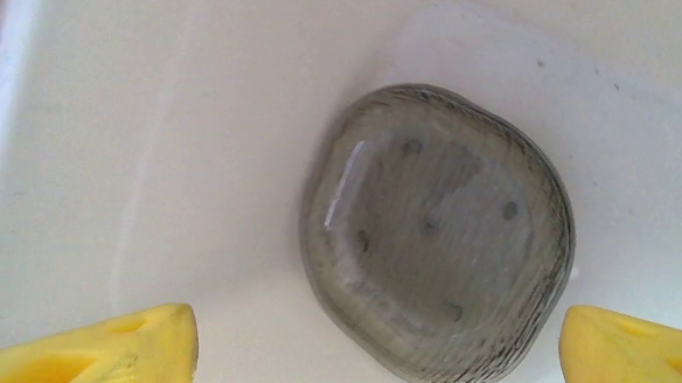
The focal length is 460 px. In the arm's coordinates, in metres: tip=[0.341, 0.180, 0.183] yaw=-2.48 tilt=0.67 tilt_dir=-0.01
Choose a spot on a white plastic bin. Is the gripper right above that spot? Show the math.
White plastic bin: pixel (193, 26)
Going straight down, the gripper lands at: (542, 215)
Offset right in the image ~ -0.097 m
Offset up in the image ~ 0.078 m
Image right, in the arm's axes = (cos(yaw), sin(yaw)) = (cos(-2.48), sin(-2.48)) = (-0.789, -0.614)
Image up, in the arm's axes = (-sin(yaw), cos(yaw)) = (0.614, -0.789)
Move = offset right * image right + offset up * image up = -0.097 * (-0.789, -0.614) + 0.078 * (0.614, -0.789) = (0.124, -0.002) m
Goal = tip + move = (0.341, 0.180) + (0.124, -0.002) = (0.465, 0.178) m
Length of the move = sqrt(0.124**2 + (-0.002)**2) = 0.124 m
Lined up (within 0.02 m)? 0.124 >= 0.02, so no
